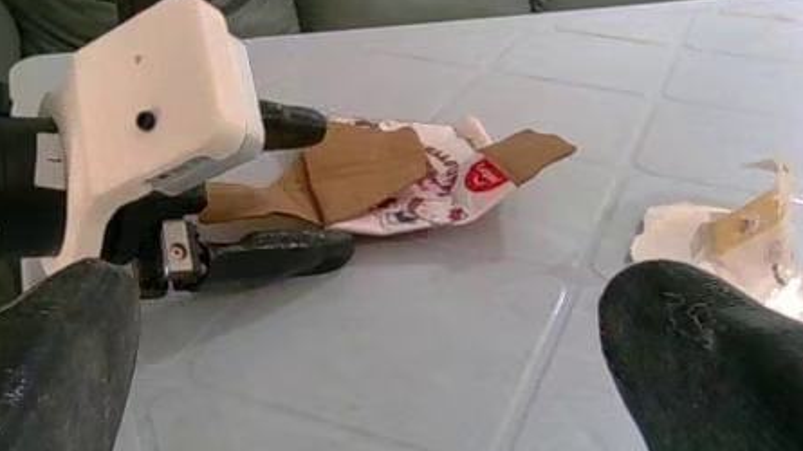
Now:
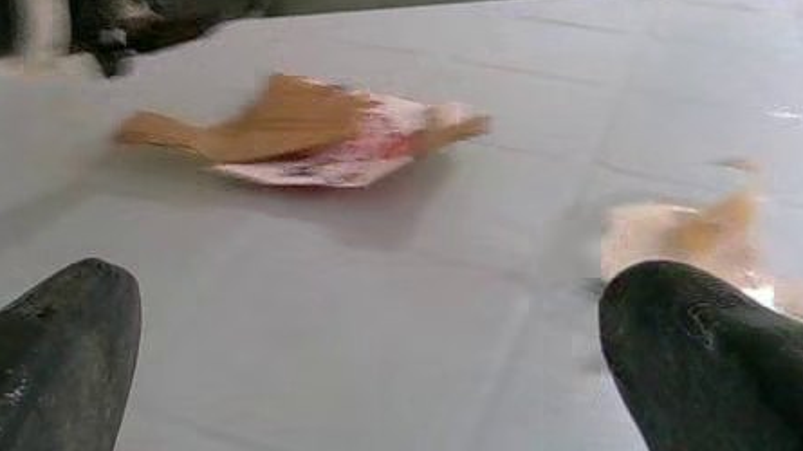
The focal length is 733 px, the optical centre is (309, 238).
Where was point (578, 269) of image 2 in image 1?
[615, 265]
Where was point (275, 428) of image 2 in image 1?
[337, 402]
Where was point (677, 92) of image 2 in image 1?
[712, 101]
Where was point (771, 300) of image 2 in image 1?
[797, 294]
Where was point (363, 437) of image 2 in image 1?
[418, 411]
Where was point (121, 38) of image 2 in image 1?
moved
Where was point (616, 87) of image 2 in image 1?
[651, 96]
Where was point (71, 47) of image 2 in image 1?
moved
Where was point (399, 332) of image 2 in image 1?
[448, 320]
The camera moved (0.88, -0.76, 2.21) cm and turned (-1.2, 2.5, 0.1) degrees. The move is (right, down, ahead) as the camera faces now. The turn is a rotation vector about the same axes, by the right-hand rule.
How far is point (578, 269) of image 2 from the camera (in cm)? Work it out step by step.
In image 1: (615, 265)
Lens distortion: small
Corrected for the turn = (615, 265) rotated by (1.2, -2.5, -0.1) degrees = (578, 249)
Shift in y = 249 - 269 = -20 px
Pixels from centre = 249 - 238 = 11 px
Depth = (focal length * move down - pixels from centre * move ahead) / shift = (733 * (-0.76) - 11 * 2.21) / (-20) = (-557.08 - 24.31) / (-20) = -581.39 / (-20) = 29.1 cm
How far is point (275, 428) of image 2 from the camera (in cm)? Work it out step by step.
In image 1: (337, 402)
Lens distortion: small
Corrected for the turn = (337, 402) rotated by (1.2, -2.5, -0.1) degrees = (305, 386)
Shift in y = 386 - 428 = -42 px
Pixels from centre = 386 - 238 = 148 px
Depth = (focal length * move down - pixels from centre * move ahead) / shift = (733 * (-0.76) - 148 * 2.21) / (-42) = (-557.08 - 327.08) / (-42) = -884.16 / (-42) = 21.1 cm
